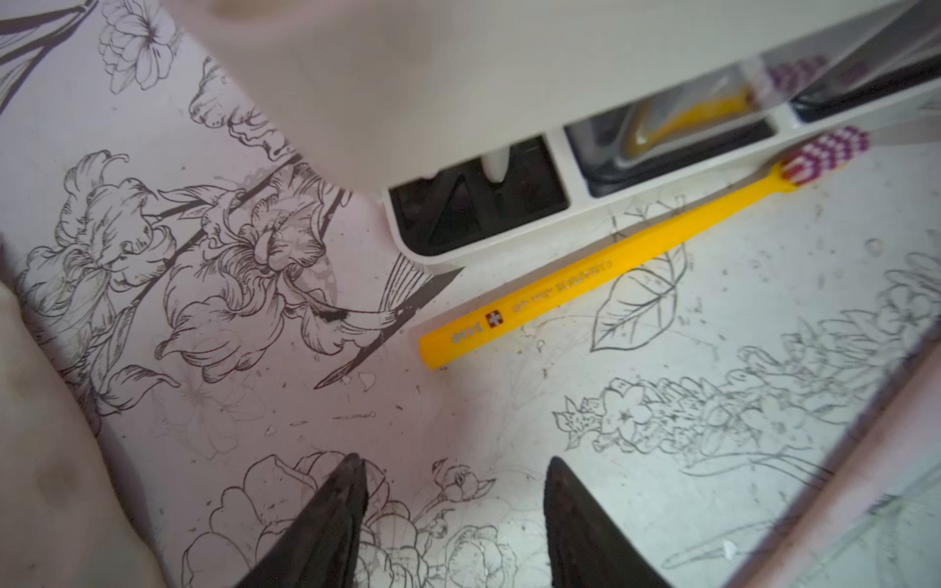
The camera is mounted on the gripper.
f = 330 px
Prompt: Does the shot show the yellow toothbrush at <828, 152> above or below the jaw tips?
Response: In the shot, the yellow toothbrush at <828, 152> is above the jaw tips.

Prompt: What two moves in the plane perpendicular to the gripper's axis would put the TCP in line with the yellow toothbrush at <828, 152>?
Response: Shift 13.5 cm to the right and 7.5 cm up.

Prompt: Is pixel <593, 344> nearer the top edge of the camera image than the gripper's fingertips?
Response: Yes.

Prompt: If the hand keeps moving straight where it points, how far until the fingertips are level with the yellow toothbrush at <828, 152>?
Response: Something like 6.5 cm.

